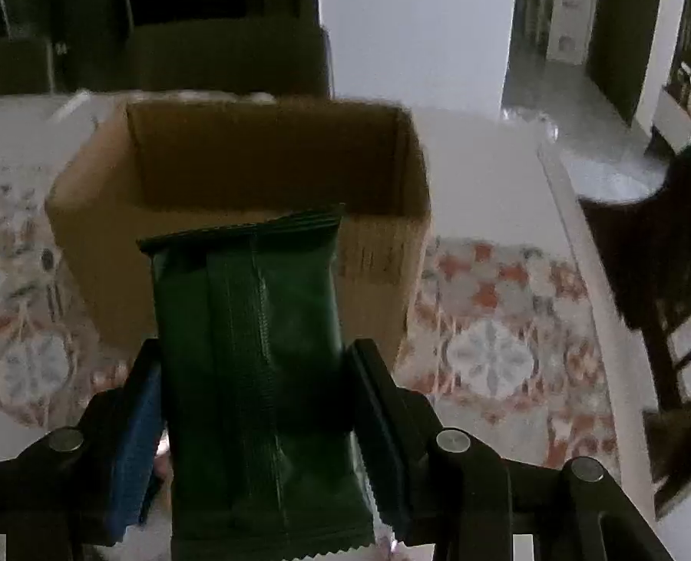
Q: How much distance separates the camera from the surface at <253, 186>?
Options: 39.1 cm | 12.0 cm | 6.7 cm | 21.7 cm
A: 39.1 cm
Q: Let me know how far beyond the surface at <289, 517> the surface at <264, 9> sits along the viewing direction.
Options: 71.5 cm | 128.5 cm
A: 128.5 cm
Q: does the surface at <538, 17> exceed 200 cm in distance from the camera
Options: No | Yes
A: Yes
Q: Calculate the distance from the surface at <276, 56> to the surface at <375, 208>.
Options: 82.3 cm | 159.8 cm | 42.4 cm
A: 42.4 cm
Q: Which is the more faraway one, the surface at <410, 330> or the surface at <276, 56>?
Options: the surface at <410, 330> | the surface at <276, 56>
A: the surface at <276, 56>
